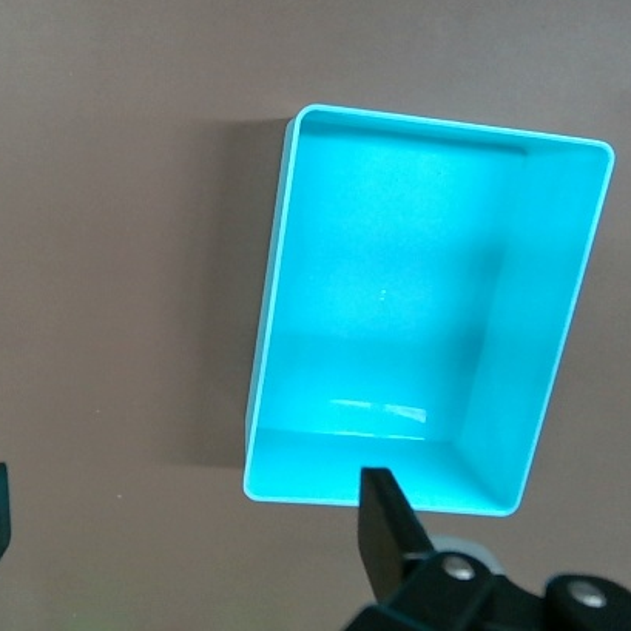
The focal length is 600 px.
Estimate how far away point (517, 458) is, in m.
0.505
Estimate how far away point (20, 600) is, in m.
0.618
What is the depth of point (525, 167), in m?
0.531
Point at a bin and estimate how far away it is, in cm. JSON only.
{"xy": [395, 261], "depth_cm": 54.6}
